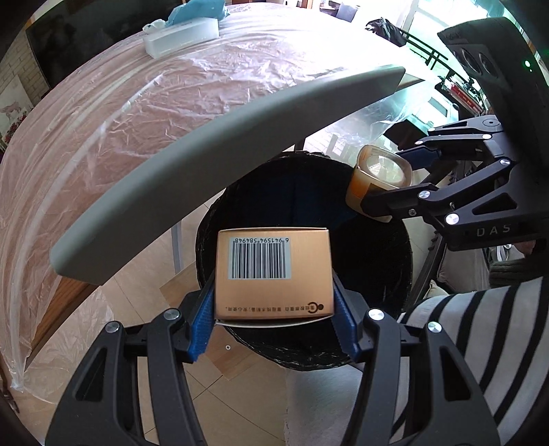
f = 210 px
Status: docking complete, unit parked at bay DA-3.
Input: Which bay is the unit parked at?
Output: The unit is parked at bay DA-3.
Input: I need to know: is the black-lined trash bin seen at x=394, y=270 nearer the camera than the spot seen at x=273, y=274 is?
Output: no
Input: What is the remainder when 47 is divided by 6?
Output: The remainder is 5.
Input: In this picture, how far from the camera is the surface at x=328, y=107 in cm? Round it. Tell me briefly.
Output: Somewhere near 11 cm.
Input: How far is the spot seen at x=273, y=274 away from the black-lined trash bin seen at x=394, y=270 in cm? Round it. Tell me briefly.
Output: roughly 19 cm
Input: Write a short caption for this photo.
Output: Robot grippers hold two containers near a table covered in clear plastic.
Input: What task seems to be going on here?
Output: Throwing items into a trash bin
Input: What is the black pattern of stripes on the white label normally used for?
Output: Scanning to identify a product
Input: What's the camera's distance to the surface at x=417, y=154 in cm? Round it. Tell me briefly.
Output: Roughly 13 cm.
